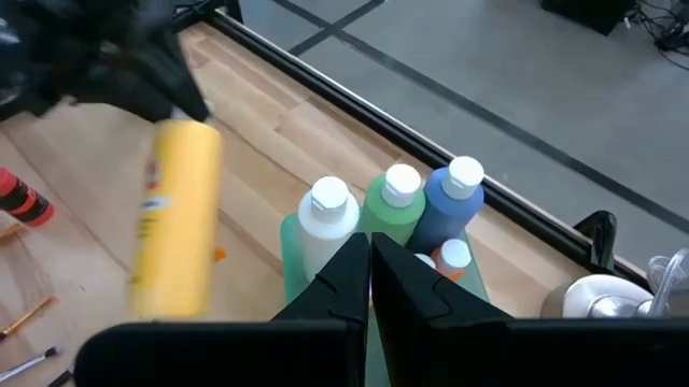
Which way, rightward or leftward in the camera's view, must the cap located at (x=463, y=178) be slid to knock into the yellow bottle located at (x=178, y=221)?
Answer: Leftward.
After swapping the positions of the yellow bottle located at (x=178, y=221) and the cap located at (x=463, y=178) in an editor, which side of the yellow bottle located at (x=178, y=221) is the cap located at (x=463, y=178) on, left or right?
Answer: Left.
